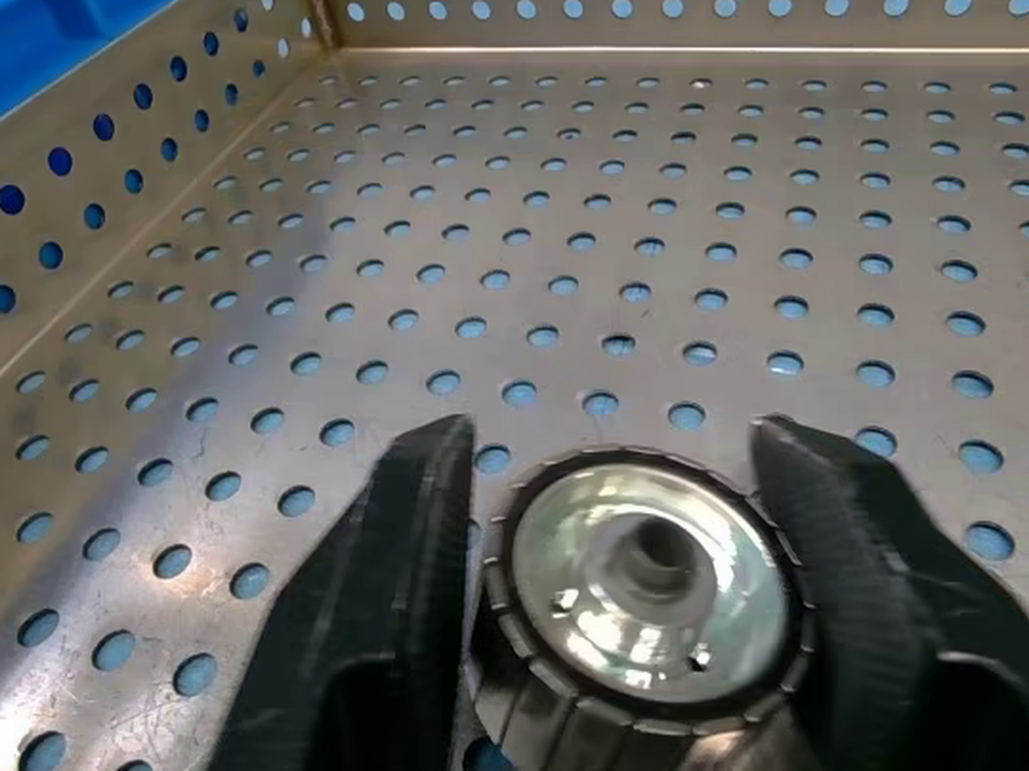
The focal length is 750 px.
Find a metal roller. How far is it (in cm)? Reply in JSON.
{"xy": [644, 630], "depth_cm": 7.4}
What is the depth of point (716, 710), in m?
0.069
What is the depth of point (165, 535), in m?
0.129
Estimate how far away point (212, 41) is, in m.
0.214
